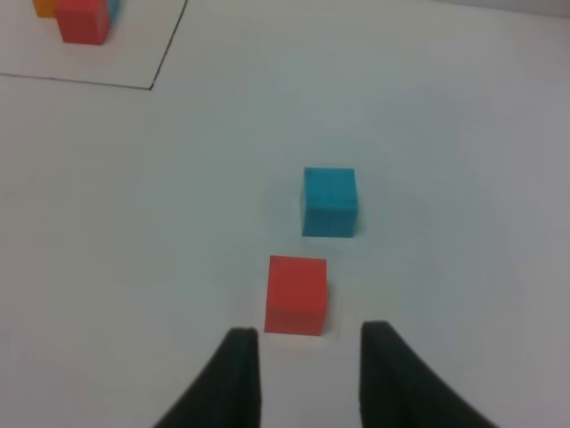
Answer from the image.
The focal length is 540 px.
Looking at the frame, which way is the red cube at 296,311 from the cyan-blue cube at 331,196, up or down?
down

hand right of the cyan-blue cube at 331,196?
no

